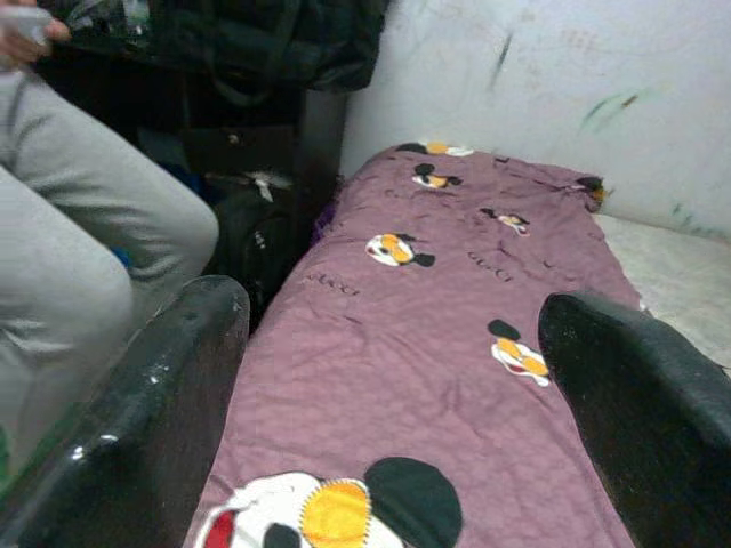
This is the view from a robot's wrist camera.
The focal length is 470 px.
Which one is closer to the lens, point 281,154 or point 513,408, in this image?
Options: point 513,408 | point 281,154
point 513,408
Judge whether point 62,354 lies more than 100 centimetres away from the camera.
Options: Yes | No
No
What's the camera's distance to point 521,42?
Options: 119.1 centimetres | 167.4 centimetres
119.1 centimetres
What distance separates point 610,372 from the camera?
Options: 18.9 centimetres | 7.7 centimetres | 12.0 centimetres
7.7 centimetres
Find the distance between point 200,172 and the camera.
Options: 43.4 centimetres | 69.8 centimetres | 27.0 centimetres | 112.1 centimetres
112.1 centimetres
